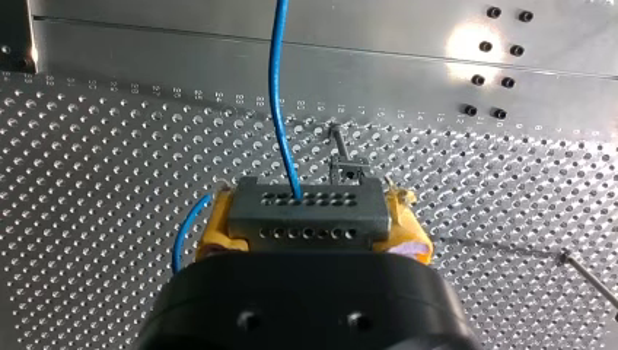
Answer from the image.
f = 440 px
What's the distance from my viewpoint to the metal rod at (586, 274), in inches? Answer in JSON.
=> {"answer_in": 18.3}
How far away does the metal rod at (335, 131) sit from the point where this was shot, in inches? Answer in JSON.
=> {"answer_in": 17.1}
